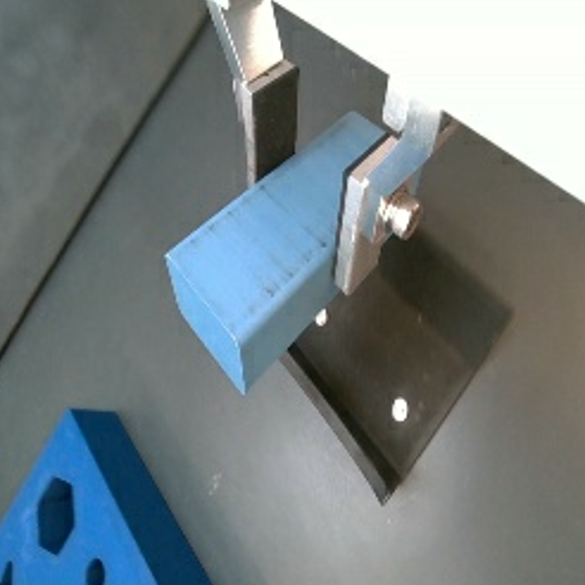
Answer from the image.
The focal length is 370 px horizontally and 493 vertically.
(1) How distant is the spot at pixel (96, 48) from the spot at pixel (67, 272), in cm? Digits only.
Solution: 17.9
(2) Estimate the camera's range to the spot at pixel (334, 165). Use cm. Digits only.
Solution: 16.0
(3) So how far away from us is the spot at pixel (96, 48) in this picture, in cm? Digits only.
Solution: 37.4
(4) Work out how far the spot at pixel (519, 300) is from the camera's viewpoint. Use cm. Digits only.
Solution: 24.6
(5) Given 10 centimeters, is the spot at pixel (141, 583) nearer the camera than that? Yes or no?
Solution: no
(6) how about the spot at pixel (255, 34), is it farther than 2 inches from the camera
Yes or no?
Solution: yes
